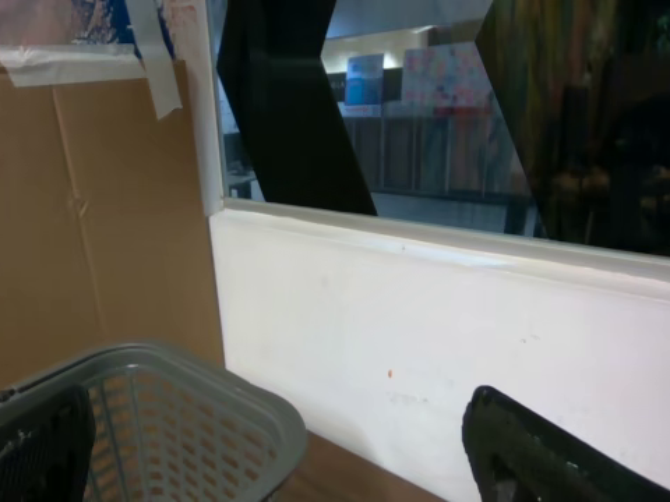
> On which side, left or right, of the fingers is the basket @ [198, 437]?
I'm going with left.
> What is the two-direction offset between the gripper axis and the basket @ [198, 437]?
You'd move 0.082 m to the left and 0.323 m down.
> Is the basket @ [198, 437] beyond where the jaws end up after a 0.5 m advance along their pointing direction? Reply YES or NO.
NO.
